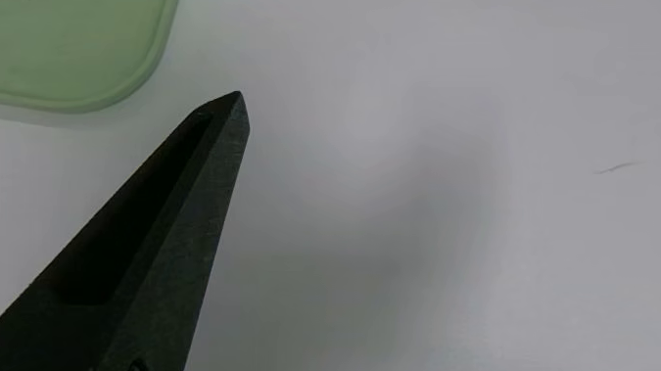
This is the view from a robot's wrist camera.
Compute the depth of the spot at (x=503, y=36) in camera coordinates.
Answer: 278 mm
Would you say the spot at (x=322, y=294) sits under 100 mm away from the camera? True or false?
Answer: False
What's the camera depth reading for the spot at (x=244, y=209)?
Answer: 258 mm
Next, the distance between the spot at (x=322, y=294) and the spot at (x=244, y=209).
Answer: 45 mm
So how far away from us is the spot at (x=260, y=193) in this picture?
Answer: 260 mm
